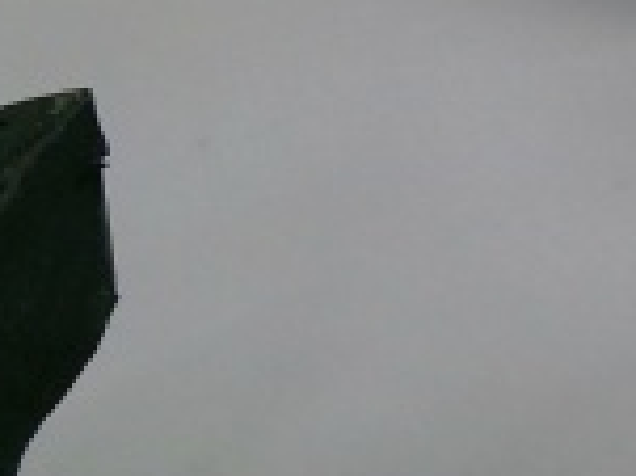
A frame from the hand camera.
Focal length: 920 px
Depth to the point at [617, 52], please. 0.283m.
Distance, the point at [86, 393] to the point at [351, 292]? 0.060m.
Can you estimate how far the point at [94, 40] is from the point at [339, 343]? 0.130m.
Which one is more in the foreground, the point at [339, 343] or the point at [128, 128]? The point at [339, 343].
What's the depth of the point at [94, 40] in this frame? 0.278m.
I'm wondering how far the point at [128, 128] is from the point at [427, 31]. 0.099m.
